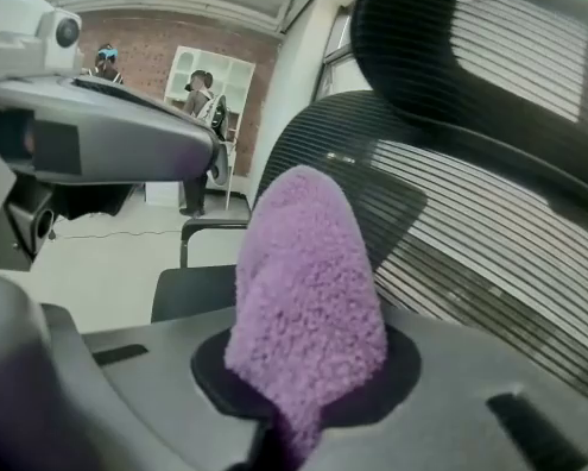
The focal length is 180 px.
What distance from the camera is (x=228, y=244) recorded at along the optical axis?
1.654m

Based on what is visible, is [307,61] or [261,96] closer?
[307,61]

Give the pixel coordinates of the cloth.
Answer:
(305, 262)

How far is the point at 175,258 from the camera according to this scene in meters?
1.289

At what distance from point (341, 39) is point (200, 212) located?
2401mm

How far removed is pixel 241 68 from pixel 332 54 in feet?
4.293

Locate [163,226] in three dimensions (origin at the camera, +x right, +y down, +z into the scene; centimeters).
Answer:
(-128.9, -4.8, 157.6)

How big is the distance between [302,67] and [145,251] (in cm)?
211.6

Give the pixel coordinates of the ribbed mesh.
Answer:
(499,226)

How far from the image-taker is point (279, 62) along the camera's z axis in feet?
5.548

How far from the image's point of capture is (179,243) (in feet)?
4.764

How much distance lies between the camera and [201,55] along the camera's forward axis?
141.2 cm

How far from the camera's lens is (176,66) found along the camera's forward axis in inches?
53.57

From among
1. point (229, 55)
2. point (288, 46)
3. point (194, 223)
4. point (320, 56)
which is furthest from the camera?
point (229, 55)

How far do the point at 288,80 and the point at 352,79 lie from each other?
0.646m

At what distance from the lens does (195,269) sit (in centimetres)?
69.7

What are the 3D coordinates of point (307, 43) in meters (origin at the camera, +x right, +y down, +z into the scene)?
(0.082, -1.775, 1.091)

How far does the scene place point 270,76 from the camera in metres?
2.004

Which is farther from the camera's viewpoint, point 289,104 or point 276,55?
point 276,55
